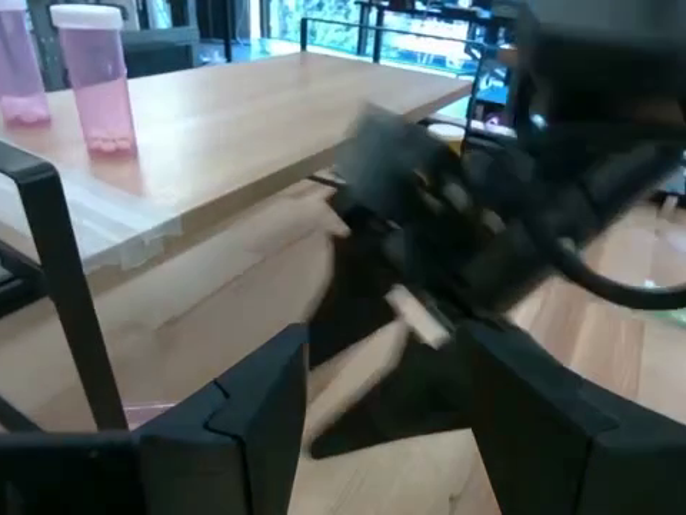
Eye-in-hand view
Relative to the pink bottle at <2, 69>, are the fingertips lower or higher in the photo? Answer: In the photo, the fingertips appear lower than the pink bottle at <2, 69>.
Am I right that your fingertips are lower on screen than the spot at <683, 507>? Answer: No.
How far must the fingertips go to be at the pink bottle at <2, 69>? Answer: The gap is 24.0 centimetres.
